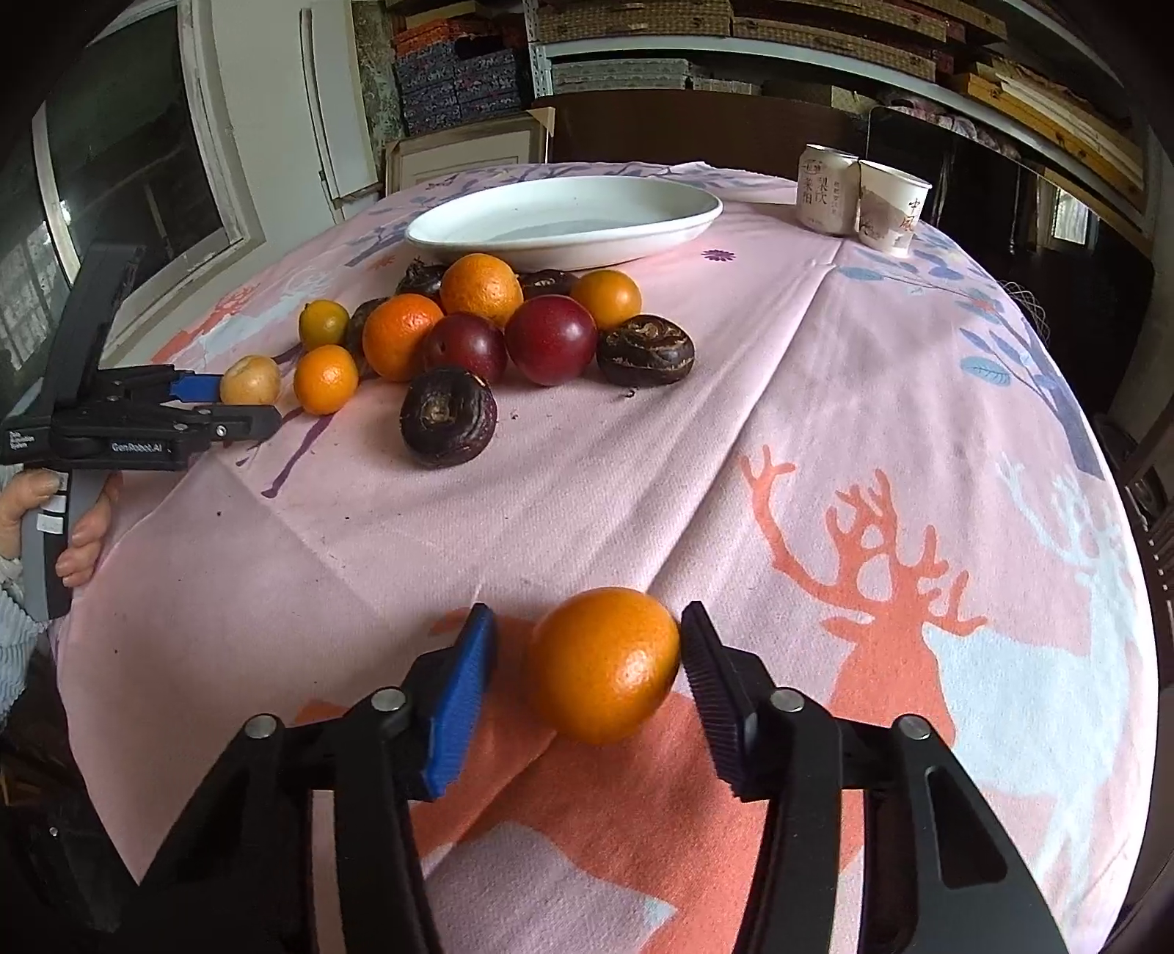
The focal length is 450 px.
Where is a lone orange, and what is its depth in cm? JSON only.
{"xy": [600, 665], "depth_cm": 9.2}
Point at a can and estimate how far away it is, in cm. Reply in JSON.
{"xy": [824, 186], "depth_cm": 30.7}
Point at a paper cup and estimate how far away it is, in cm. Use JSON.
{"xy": [891, 205], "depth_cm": 27.2}
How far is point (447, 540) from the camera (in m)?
0.148
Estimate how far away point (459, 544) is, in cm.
14.7
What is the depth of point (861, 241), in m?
0.328
